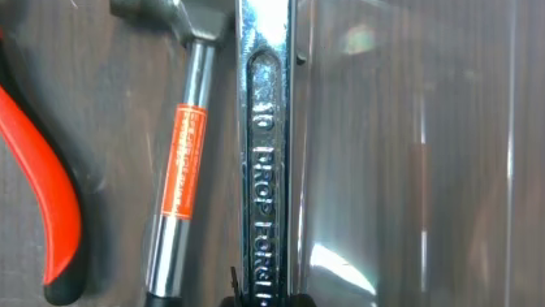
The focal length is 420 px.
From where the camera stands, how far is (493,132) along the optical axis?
0.657ft

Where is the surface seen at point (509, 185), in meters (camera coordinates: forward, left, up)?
(0.202, -0.112, -0.015)

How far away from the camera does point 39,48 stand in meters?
0.13

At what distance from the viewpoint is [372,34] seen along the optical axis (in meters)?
0.18

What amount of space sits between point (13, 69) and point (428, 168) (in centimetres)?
16.0

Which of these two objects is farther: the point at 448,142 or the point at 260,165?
the point at 448,142

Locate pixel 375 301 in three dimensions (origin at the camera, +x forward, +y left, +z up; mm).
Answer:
(165, -41, -59)

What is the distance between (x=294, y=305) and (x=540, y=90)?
7.55 inches

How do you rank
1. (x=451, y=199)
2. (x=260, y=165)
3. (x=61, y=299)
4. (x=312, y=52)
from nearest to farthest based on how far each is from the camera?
(x=260, y=165), (x=61, y=299), (x=312, y=52), (x=451, y=199)

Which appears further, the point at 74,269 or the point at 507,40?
the point at 507,40

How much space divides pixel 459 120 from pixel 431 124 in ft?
0.06

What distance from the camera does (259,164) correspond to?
0.08 meters

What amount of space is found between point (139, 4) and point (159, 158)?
0.05 m

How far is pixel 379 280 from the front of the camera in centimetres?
16.7

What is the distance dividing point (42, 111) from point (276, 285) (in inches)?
3.77

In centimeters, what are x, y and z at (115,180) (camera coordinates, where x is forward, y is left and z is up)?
(13.7, 5.2, -0.9)

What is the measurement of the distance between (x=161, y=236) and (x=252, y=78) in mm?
72

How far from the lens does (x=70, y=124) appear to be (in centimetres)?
13.3

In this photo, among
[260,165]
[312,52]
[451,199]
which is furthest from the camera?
[451,199]

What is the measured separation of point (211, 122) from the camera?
0.485 ft

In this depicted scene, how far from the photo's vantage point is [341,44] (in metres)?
0.17

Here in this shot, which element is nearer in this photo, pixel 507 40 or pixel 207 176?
pixel 207 176

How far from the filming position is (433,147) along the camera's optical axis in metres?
0.18
